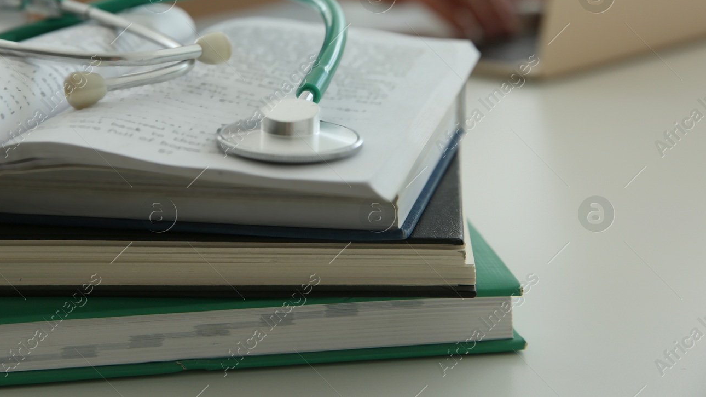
the stethoscope chest piece at pixel (288, 135) camera distance = 32 cm
spatial distance the stethoscope chest piece at pixel (288, 135) to the surface at (437, 305) = 7 cm
the surface at (360, 280) depth (from camera) = 32 cm
Euclidean the surface at (360, 280)–the surface at (33, 190) = 11 cm
